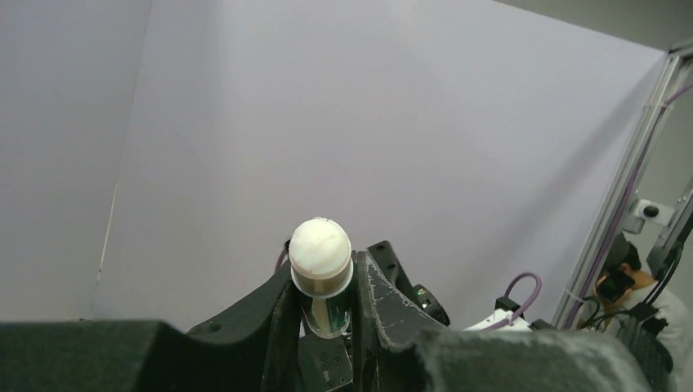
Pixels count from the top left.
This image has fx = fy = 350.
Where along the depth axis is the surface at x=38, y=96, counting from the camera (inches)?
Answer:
22.7
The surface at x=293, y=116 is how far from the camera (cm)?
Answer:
74.1
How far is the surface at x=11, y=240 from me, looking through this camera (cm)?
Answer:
61.1
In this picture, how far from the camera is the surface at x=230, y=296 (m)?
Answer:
0.818
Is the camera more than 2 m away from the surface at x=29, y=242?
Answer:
No
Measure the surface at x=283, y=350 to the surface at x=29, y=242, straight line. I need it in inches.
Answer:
31.6
